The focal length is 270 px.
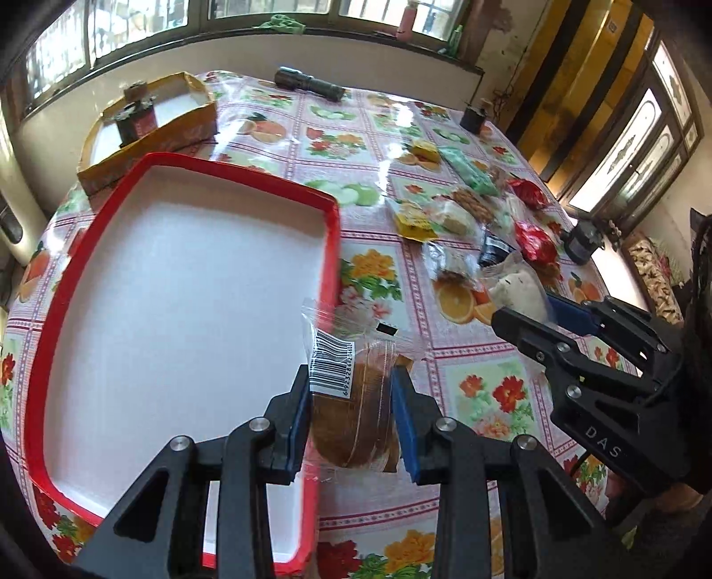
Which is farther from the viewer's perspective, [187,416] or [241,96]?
[241,96]

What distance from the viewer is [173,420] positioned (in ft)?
0.43

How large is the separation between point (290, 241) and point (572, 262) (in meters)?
0.42

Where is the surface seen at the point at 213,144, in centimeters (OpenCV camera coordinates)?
(-15.9, -18.0, 24.8)

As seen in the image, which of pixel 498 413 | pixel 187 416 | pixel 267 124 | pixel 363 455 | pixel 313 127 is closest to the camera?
pixel 363 455

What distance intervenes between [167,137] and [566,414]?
381 millimetres

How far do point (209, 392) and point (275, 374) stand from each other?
46 mm

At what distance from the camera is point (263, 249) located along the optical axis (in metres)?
0.21

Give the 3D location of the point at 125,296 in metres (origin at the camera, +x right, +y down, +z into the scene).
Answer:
(-0.161, -0.004, 0.146)

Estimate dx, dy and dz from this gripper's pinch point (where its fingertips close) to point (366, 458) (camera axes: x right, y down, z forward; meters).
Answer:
(0.006, 0.033, -0.026)

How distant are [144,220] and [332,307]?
17.1 centimetres

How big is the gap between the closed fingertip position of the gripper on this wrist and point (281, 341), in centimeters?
7.0

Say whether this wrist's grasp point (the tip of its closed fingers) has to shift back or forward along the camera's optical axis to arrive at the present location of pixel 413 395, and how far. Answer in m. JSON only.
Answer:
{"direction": "back", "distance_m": 0.034}

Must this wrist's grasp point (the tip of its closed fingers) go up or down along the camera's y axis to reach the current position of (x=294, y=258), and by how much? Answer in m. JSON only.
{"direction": "up", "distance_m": 0.068}

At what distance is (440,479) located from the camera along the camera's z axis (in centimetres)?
6.6

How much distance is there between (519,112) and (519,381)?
1492 millimetres

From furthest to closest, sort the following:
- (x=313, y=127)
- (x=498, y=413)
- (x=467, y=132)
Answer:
(x=467, y=132), (x=313, y=127), (x=498, y=413)

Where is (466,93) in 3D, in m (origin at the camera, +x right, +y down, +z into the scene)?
(0.572, -1.047, 1.000)

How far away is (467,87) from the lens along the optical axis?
0.96m

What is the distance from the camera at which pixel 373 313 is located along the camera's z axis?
221mm

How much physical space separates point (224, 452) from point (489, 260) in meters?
0.29

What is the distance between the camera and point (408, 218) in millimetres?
261

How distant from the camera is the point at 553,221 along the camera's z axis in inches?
14.77

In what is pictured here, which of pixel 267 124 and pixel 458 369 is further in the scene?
pixel 267 124

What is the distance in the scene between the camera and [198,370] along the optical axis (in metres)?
0.15

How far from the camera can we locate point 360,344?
0.12m

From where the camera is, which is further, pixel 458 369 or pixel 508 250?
pixel 508 250
